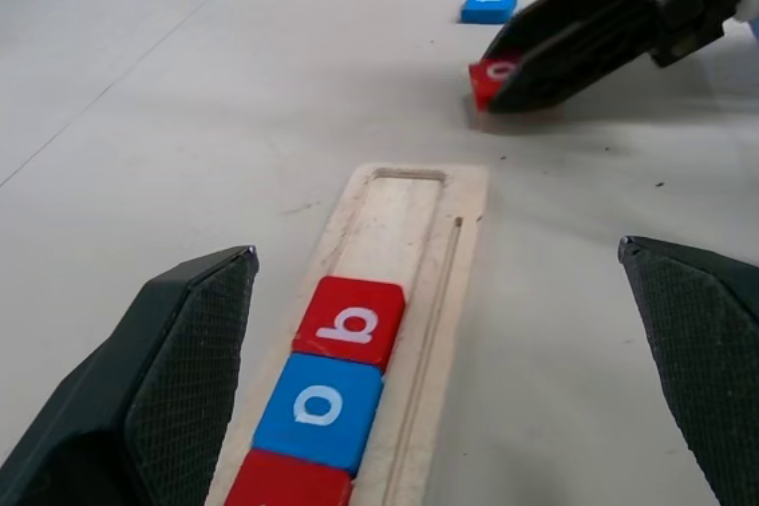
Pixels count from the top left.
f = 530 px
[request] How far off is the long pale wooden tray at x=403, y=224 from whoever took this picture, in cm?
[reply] approx. 21.0 cm
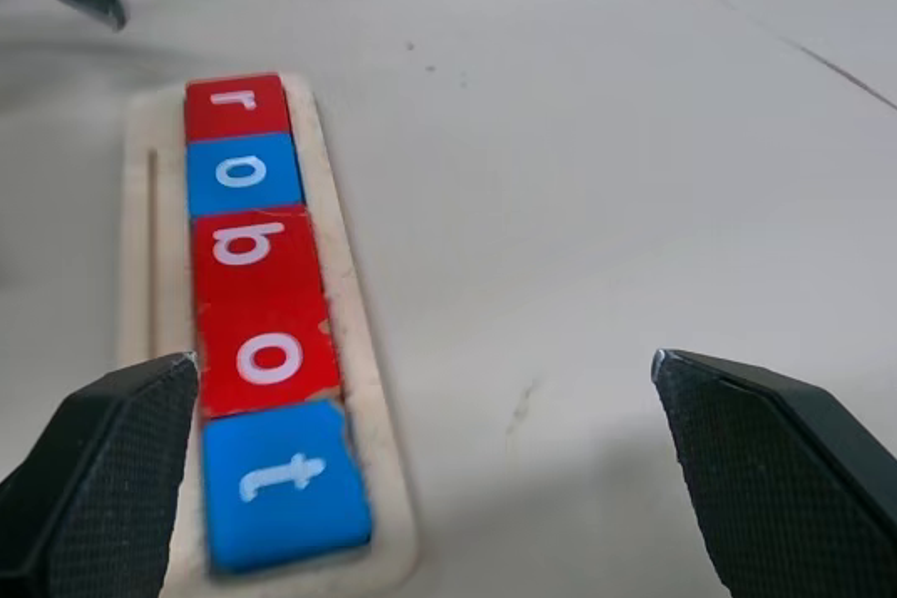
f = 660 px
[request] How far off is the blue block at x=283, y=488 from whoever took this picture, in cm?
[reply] approx. 13.1 cm
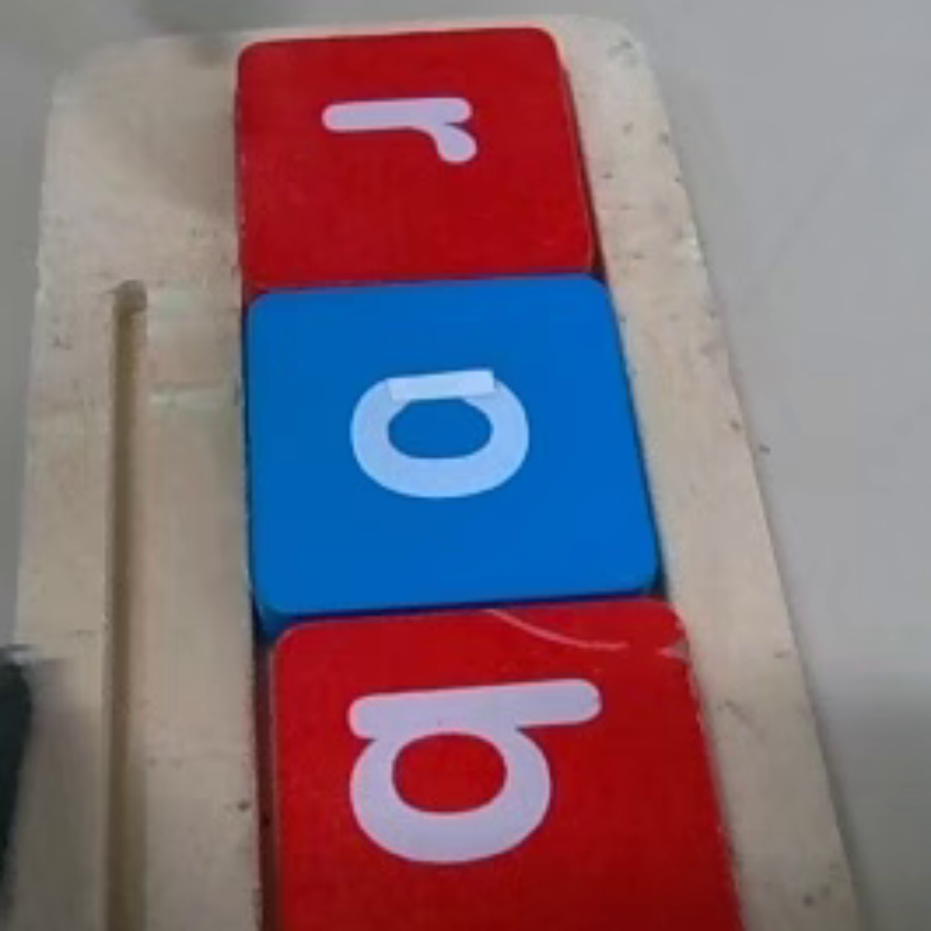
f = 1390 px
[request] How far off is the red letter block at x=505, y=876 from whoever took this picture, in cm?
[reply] approx. 9.2 cm
